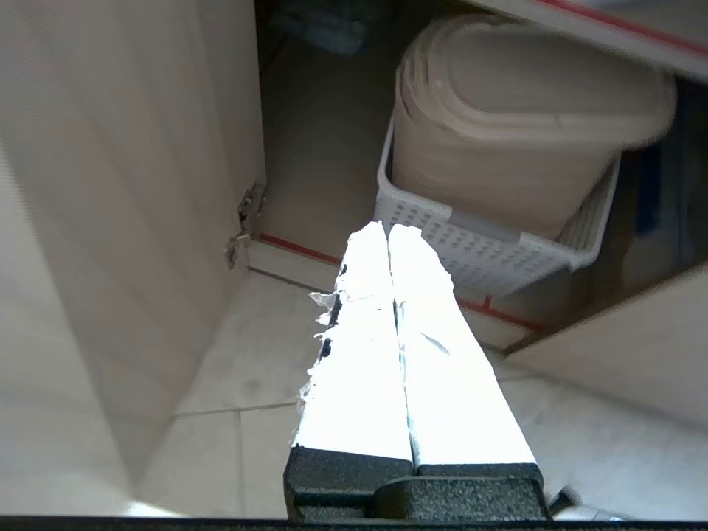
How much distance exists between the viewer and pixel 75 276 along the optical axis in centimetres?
29.8

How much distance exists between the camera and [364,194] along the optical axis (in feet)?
2.438

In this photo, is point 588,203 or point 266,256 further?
point 266,256

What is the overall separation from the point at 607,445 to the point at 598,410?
0.052m

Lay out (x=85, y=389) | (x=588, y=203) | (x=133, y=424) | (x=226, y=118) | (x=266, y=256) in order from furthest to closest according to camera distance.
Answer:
(x=266, y=256) → (x=588, y=203) → (x=133, y=424) → (x=226, y=118) → (x=85, y=389)

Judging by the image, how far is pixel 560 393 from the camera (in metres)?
0.755

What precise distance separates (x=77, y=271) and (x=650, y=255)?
57.9 cm

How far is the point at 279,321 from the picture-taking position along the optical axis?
737 mm

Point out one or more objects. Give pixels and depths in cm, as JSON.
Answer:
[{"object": "white basket", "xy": [486, 248], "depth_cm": 57.4}]

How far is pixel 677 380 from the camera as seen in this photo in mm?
584

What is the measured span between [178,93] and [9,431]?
247 millimetres

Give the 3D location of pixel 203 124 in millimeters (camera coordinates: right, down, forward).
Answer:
(-123, -115, 389)

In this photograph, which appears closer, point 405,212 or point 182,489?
point 405,212

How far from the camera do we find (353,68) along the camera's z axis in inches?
33.11

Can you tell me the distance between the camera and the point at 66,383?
1.102ft

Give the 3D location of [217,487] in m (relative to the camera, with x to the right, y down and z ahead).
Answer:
(-0.187, 0.302, 0.644)

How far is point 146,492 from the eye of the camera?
2.064 feet

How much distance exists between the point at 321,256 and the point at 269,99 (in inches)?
11.19
